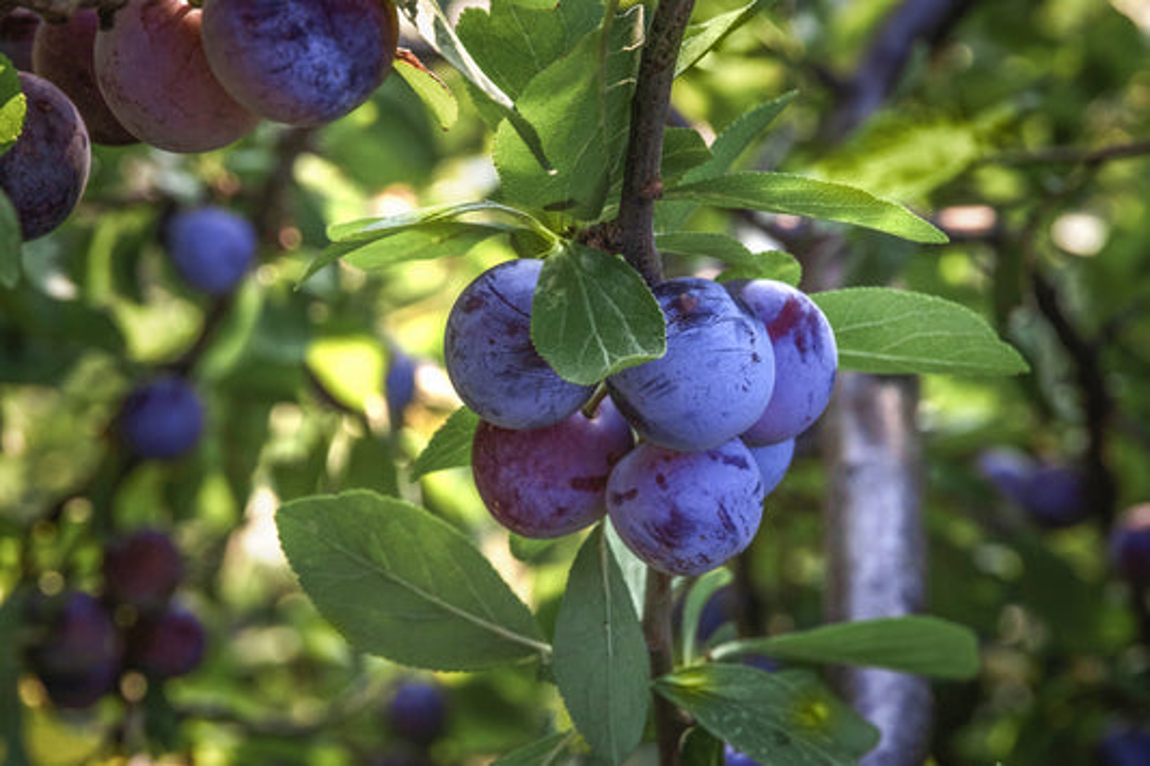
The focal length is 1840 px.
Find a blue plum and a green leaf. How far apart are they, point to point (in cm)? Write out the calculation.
Blue plum: at (700, 370), depth ~ 32.8 cm
Green leaf: at (808, 201), depth ~ 34.7 cm
Offset in the image plane ~ 3.8 cm
Depth offset = 34.7 - 32.8 = 1.9 cm
Total distance = sqrt(offset in the image plane**2 + depth offset**2) = sqrt(3.8**2 + 1.9**2) = 4.2 cm
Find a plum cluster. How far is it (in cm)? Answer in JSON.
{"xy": [644, 415], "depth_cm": 33.4}
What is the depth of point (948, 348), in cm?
37.4
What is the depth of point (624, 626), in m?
0.375
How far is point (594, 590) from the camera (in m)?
0.379
